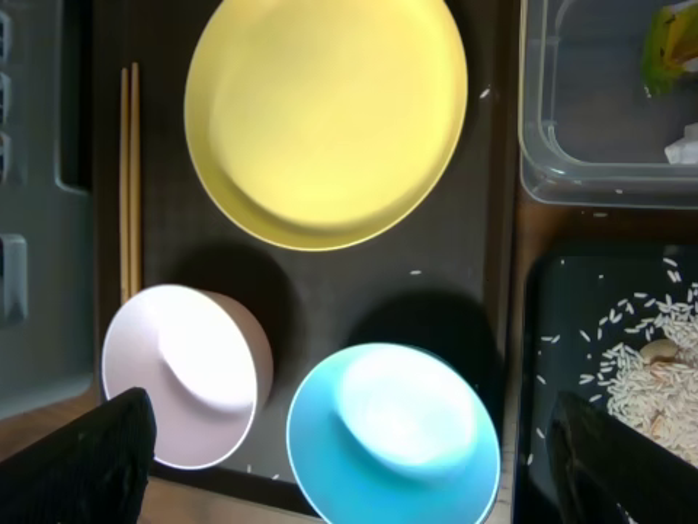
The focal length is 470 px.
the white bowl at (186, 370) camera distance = 0.35 m
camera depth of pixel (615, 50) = 0.25 m
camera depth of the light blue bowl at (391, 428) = 0.30 m
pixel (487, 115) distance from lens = 0.27 m
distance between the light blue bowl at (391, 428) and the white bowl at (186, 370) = 0.16 m
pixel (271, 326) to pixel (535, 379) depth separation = 0.05 m
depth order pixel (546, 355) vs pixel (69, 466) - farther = pixel (546, 355)
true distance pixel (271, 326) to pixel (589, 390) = 0.20 m
